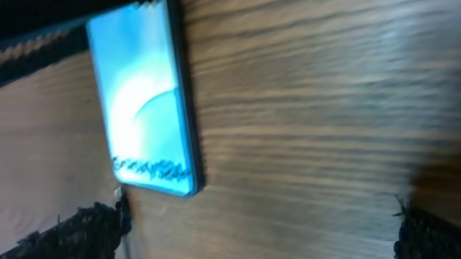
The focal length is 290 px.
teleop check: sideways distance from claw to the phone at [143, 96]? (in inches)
Left 2.6 in
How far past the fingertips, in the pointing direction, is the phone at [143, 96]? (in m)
0.075 m
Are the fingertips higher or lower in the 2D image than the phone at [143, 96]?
Lower
